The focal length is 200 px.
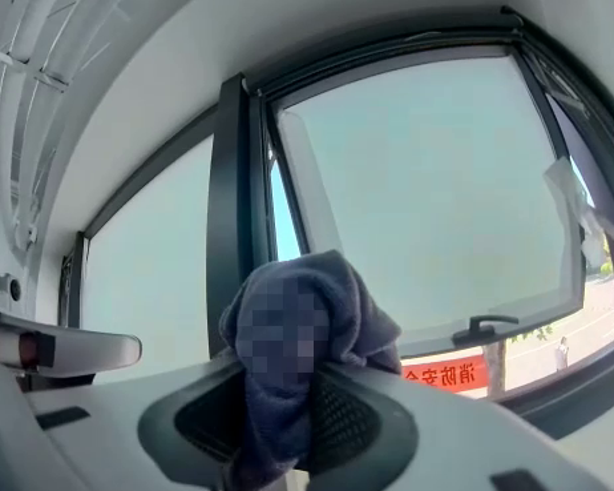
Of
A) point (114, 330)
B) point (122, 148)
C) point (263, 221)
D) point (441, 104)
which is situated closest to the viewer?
point (263, 221)

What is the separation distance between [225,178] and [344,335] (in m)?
0.38

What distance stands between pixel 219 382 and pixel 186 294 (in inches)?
25.36

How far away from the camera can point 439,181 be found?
461mm

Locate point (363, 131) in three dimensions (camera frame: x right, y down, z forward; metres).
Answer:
(0.158, -0.311, 0.508)

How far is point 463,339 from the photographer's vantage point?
1.407 ft

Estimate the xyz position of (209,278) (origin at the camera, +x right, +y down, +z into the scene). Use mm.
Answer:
(-170, 58, 321)

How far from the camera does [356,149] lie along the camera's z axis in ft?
1.69

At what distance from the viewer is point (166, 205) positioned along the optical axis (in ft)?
2.21

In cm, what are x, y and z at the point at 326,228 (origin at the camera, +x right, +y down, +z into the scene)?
(5.2, -4.7, 54.2)

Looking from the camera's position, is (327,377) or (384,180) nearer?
(327,377)

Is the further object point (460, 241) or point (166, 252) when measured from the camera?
point (166, 252)

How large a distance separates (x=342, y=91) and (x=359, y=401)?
687mm

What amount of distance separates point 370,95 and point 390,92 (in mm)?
57

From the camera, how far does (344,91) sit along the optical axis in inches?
20.18

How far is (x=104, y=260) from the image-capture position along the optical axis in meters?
0.87

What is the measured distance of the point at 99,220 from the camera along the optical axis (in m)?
0.88

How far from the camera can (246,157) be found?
0.39m

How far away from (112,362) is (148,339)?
31.67 inches

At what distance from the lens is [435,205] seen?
0.47 meters

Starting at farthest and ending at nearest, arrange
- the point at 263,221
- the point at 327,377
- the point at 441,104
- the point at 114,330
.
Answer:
1. the point at 114,330
2. the point at 441,104
3. the point at 263,221
4. the point at 327,377

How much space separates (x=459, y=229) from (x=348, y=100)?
45.6 centimetres

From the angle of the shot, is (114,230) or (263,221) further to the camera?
(114,230)
